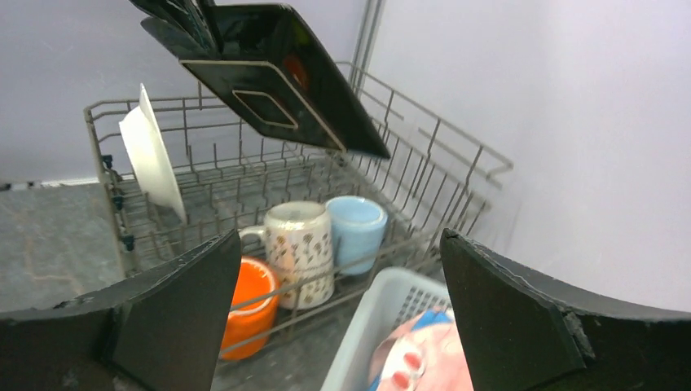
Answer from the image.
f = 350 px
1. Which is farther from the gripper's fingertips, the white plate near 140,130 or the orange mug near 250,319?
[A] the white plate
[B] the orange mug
A
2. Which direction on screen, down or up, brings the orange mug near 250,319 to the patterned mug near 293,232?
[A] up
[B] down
A
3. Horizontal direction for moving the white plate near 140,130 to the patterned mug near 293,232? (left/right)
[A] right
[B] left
A
